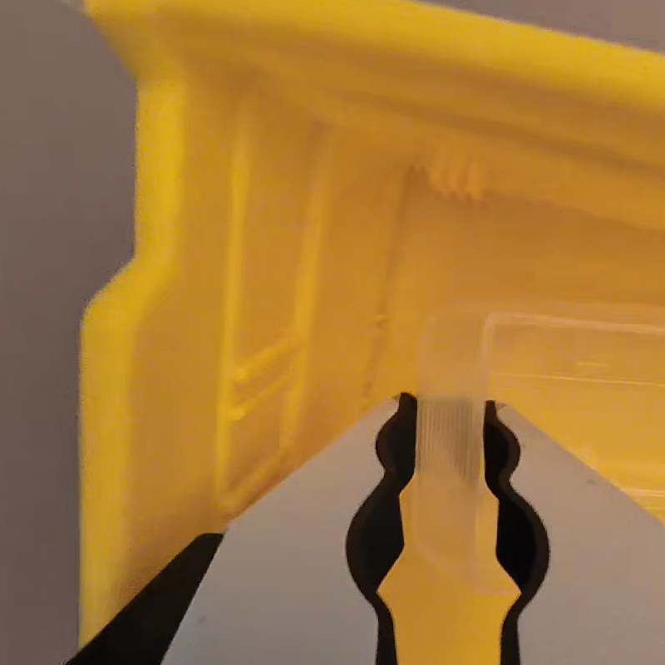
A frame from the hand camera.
[request] Give the depth of point (65, 451) relative to the camera. A rough figure will do. Don't use digits.
[reply] Nine inches.
[request] between point (232, 337) and point (515, 32) which is further from camera
[reply] Point (232, 337).
[request] Roughly how far is point (81, 106) from point (535, 233) in the actual scene? A rough figure will do. Don't use digits.
[reply] Five inches.
